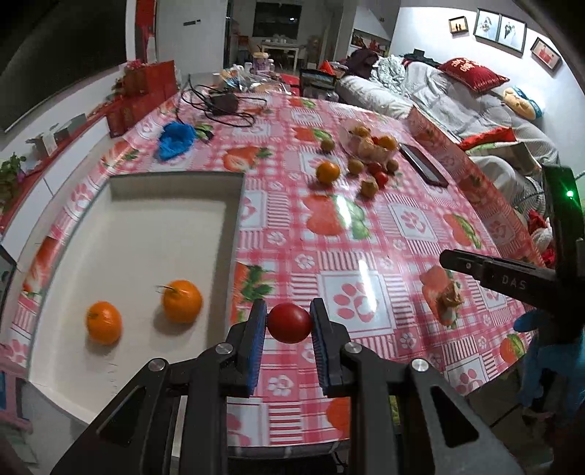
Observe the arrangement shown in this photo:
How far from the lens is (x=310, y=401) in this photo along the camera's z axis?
14.7 centimetres

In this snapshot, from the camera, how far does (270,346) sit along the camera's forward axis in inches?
6.83

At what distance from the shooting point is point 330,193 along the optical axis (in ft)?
1.004

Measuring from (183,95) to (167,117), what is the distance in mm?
119

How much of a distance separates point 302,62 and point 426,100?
3.965 meters

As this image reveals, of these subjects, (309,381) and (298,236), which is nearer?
(309,381)

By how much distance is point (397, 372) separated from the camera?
0.215 feet

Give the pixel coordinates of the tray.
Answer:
(233, 219)

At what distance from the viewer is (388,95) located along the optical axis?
1.433 metres

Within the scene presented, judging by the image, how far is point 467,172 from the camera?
1.310ft

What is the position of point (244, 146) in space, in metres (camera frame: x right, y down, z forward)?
(-0.075, -0.180, 0.360)

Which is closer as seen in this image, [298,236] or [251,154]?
[298,236]

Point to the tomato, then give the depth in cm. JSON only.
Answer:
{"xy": [289, 323], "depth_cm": 10.6}

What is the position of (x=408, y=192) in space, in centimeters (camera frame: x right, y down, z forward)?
(21.2, -10.0, 34.4)

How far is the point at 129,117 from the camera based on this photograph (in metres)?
1.397

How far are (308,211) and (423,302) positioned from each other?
0.176 metres

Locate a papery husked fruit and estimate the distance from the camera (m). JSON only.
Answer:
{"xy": [450, 299], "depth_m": 0.201}

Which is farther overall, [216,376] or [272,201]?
[272,201]

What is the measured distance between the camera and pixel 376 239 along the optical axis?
0.262 metres

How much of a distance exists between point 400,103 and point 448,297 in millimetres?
1769
